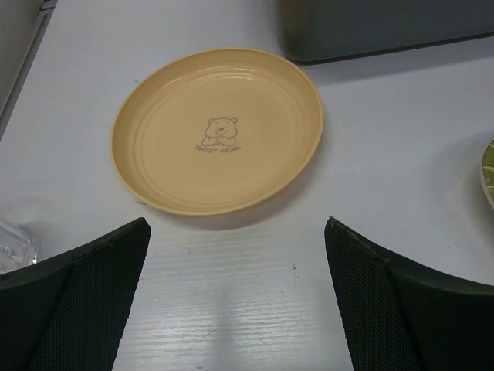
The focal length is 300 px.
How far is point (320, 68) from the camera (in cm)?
33.2
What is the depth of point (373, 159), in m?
0.266
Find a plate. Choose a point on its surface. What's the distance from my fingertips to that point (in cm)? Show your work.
Where the fingertips would meet: at (234, 222), depth ≈ 14.9 cm
Plate: at (221, 127), depth ≈ 30.0 cm
Ahead = object depth − fingertip depth = 30.0 − 14.9 = 15.1 cm
Right of the fingertips ≈ -1.9 cm
Down from the fingertips ≈ -7.7 cm
Straight-line distance = √(ahead² + right² + down²) = √(15.1² + (-1.9)² + (-7.7)²) = 17.1 cm
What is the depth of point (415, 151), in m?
0.265
